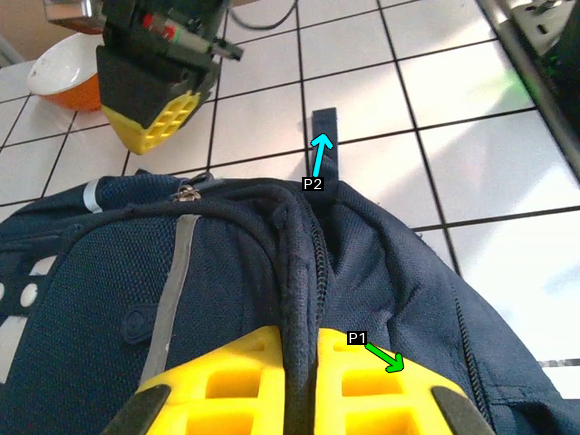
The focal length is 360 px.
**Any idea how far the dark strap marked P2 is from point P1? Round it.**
29 cm

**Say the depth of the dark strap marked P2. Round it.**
34 cm

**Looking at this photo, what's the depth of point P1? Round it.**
7 cm

